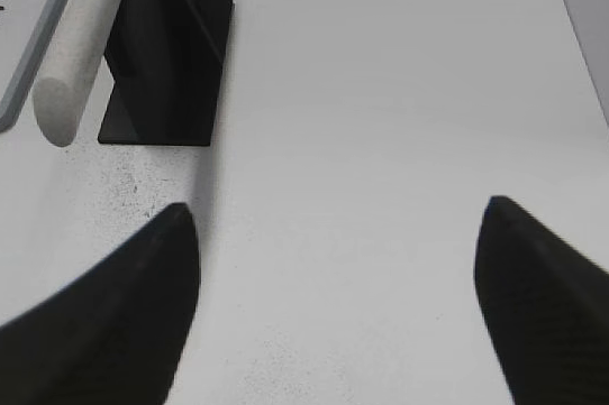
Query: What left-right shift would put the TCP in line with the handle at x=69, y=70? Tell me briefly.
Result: Probably 12 cm to the left.
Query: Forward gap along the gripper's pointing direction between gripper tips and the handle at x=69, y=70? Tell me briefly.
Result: 14 cm more.
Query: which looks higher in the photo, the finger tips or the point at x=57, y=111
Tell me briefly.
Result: In the photo, the point at x=57, y=111 appears higher than the finger tips.
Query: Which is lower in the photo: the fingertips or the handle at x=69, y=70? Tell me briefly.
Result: The fingertips are lower in the photo.
